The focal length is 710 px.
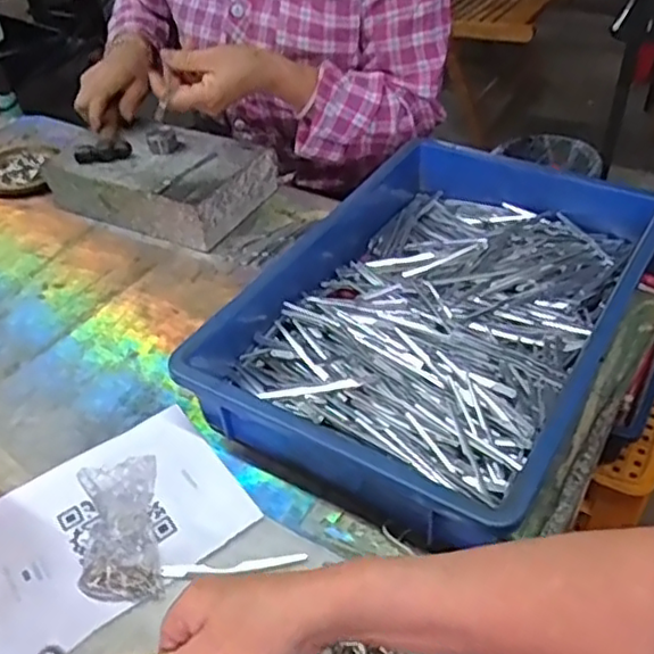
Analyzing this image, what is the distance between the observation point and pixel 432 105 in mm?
843

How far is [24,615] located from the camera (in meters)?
0.474

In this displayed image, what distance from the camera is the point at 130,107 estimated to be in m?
0.854

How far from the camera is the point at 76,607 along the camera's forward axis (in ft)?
1.574

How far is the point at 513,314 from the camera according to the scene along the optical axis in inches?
25.13

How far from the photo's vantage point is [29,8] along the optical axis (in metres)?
2.258

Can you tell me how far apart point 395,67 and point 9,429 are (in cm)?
57.0

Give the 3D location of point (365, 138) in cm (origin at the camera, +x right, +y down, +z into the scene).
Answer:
(4.7, -22.7, 85.1)

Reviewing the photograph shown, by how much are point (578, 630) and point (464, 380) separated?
0.262 meters

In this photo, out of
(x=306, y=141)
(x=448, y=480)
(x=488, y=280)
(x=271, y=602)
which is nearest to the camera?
(x=271, y=602)

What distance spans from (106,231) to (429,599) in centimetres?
59.1

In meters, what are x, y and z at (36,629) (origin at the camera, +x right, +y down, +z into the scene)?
(-0.192, 0.200, 0.468)

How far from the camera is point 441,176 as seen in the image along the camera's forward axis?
0.789 metres

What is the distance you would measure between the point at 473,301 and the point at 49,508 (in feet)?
1.313

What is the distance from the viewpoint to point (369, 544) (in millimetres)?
511

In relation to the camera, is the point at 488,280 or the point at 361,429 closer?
the point at 361,429

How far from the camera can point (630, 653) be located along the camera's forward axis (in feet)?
1.078

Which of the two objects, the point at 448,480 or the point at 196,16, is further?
the point at 196,16

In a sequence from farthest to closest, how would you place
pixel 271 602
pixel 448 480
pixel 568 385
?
pixel 568 385, pixel 448 480, pixel 271 602

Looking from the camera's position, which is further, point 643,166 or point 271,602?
point 643,166

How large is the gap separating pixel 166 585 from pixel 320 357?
21.7 centimetres

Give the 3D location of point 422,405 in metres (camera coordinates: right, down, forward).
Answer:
(0.075, 0.061, 0.553)

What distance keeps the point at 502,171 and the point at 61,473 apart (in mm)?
520
